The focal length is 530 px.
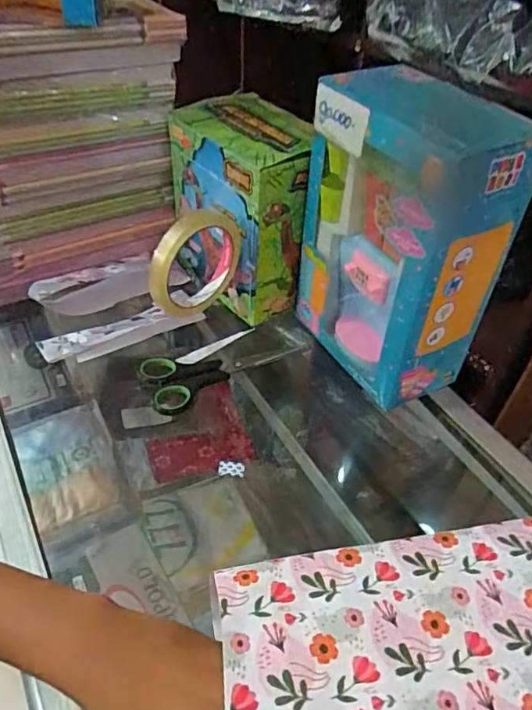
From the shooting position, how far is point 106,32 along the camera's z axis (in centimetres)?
43.9

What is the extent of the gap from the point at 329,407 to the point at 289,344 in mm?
172

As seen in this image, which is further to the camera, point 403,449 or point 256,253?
point 403,449

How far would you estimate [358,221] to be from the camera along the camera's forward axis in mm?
429

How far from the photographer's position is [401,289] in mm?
388

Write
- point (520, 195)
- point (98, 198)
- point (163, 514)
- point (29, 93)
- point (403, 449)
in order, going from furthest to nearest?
point (403, 449) → point (163, 514) → point (98, 198) → point (29, 93) → point (520, 195)

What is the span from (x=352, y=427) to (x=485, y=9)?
64.2cm

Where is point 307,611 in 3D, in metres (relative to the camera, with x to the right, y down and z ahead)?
(0.021, 0.130, 0.263)

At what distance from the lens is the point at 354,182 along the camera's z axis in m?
0.403

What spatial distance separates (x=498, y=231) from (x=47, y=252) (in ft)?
1.305

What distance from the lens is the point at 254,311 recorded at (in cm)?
52.2

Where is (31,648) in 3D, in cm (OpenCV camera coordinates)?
(-11.8, 14.7, 25.7)

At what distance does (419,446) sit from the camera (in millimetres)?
928

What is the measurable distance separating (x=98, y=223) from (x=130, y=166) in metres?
0.063

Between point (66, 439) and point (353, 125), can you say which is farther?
point (66, 439)

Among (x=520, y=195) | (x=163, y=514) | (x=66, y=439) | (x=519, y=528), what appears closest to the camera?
(x=519, y=528)

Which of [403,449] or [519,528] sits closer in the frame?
[519,528]

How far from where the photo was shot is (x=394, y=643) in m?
0.253

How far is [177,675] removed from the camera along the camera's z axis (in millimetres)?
245

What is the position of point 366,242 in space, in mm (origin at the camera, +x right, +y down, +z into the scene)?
(81, -89, 437)

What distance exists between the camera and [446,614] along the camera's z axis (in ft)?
0.870

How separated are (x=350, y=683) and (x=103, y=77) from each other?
480mm

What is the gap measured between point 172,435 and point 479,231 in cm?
46.6
